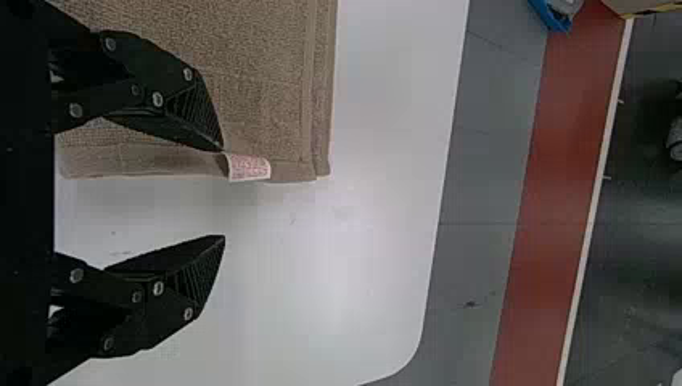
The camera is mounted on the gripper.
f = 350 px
How far from the camera would you say the point at (600,148) is in m? Format: JSON
Answer:
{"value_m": 2.28}
How far from the camera would you say the point at (639,357) is in m? Format: JSON
Answer:
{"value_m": 3.28}
How far from the camera would you say the point at (494,94) is in m? Format: JSON
Answer:
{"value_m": 1.60}
